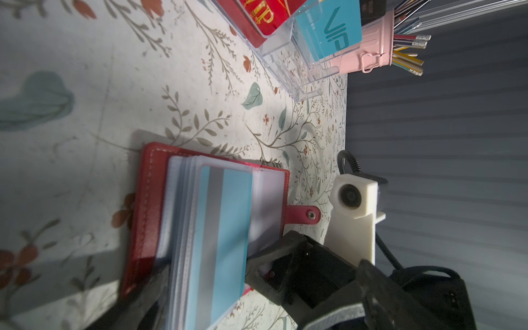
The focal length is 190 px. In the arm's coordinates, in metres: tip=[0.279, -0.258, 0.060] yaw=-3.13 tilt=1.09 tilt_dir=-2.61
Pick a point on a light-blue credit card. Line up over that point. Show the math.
Light-blue credit card: pixel (228, 228)
Going straight down, the gripper lands at: (212, 255)
Gap right in the picture ≈ 0.014 m
Gap up in the picture ≈ 0.011 m
Picture right, in the arm's axes = (cos(yaw), sin(yaw)) = (cos(-3.13), sin(-3.13)) = (-1.000, -0.012)
Picture up, in the arm's axes = (-sin(yaw), cos(yaw)) = (0.012, -1.000)
Move = gap right × picture right + gap up × picture up = 0.014 × (-1.000, -0.012) + 0.011 × (0.012, -1.000) = (-0.014, -0.011) m
Target = tip + move = (0.279, -0.258) + (-0.014, -0.011) = (0.265, -0.269) m
Distance to move = √((-0.014)² + (-0.011)²) = 0.018 m
Lined up before moving (within 0.02 m)? 0.018 < 0.02, so yes
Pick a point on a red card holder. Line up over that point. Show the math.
Red card holder: pixel (148, 200)
Going straight down, the gripper lands at: (212, 255)
Gap right in the picture ≈ -0.034 m
Gap up in the picture ≈ 0.035 m
Picture right, in the arm's axes = (cos(yaw), sin(yaw)) = (cos(-3.13), sin(-3.13)) = (-1.000, -0.012)
Picture up, in the arm's axes = (-sin(yaw), cos(yaw)) = (0.012, -1.000)
Move = gap right × picture right + gap up × picture up = -0.034 × (-1.000, -0.012) + 0.035 × (0.012, -1.000) = (0.034, -0.035) m
Target = tip + move = (0.279, -0.258) + (0.034, -0.035) = (0.313, -0.293) m
Distance to move = √(0.034² + (-0.035)²) = 0.049 m
Lined up before moving (within 0.02 m)? 0.049 ≥ 0.02, so no
